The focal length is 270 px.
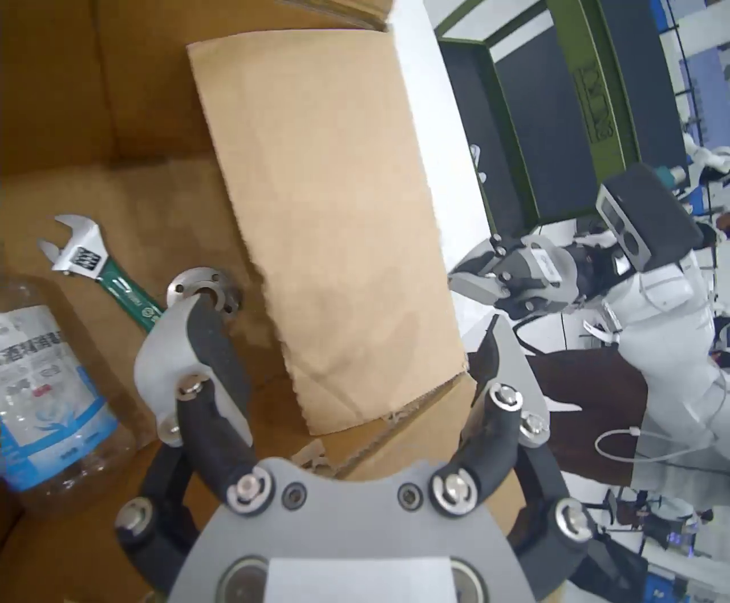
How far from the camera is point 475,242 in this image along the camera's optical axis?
496 millimetres

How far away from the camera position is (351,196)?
16.3 cm

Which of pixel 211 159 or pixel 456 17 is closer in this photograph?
pixel 211 159

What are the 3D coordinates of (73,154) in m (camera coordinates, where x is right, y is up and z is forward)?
(-0.193, 0.102, 0.170)

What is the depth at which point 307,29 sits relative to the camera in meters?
0.147

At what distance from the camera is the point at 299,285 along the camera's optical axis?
0.507 ft

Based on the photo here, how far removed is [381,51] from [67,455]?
1.007 ft

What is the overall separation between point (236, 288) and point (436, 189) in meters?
0.343

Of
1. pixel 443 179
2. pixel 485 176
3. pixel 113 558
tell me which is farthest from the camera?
pixel 485 176

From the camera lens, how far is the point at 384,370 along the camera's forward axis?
0.173 meters

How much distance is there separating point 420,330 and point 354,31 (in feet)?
0.618

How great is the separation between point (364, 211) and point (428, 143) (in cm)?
34.1

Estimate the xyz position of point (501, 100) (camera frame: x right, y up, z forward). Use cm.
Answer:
(51.7, 71.3, 91.4)

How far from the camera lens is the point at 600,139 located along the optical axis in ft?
1.753

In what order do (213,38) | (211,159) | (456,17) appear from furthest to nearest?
(456,17) → (211,159) → (213,38)

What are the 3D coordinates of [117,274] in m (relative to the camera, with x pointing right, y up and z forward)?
(-0.183, 0.022, 0.202)

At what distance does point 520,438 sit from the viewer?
78 mm

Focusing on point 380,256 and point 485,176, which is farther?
point 485,176

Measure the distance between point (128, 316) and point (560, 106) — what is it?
4.258ft

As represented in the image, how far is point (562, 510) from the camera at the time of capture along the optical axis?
0.062 metres

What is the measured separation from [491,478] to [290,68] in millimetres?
203

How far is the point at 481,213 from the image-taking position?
1.664ft

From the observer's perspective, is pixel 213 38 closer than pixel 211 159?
Yes
